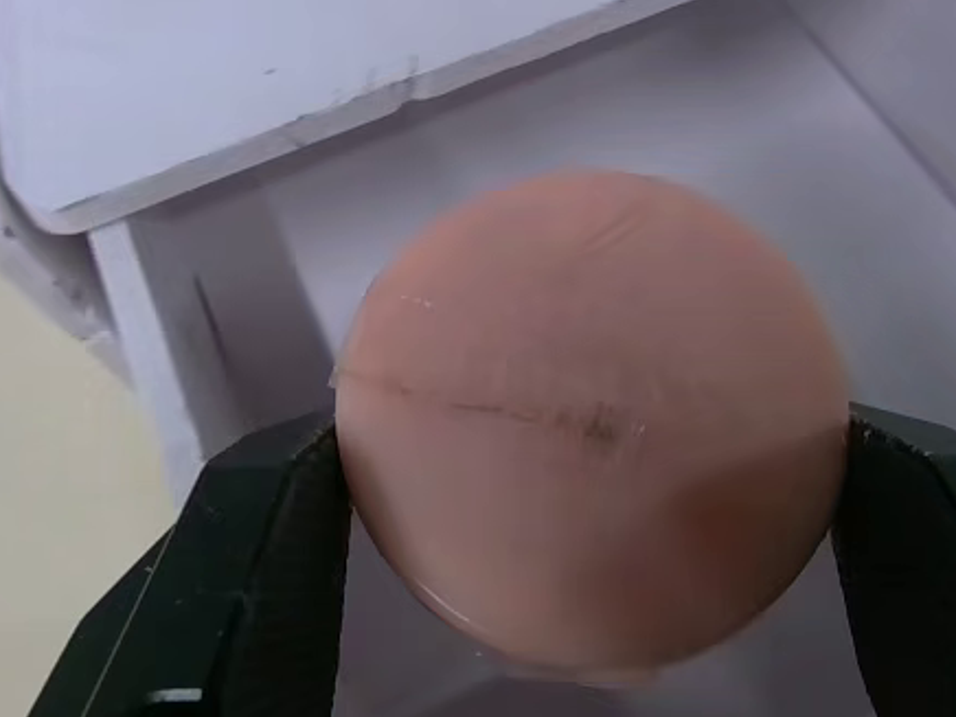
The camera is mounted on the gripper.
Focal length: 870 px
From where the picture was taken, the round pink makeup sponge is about 9.2 cm away.
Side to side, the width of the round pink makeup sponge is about 5.6 cm.
